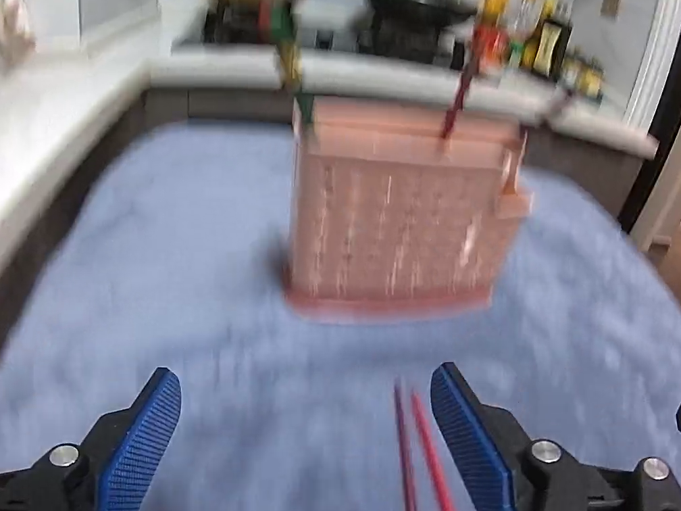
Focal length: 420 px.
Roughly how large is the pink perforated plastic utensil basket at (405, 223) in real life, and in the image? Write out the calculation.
True span ≈ 16.6 cm
Edge pixels: (404, 316), (415, 107)
Apparent span = sqrt((415 - 404)^2 + (316 - 107)^2) = 209 px
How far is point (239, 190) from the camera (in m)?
0.46
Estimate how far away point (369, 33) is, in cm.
107.1
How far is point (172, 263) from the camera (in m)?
0.35
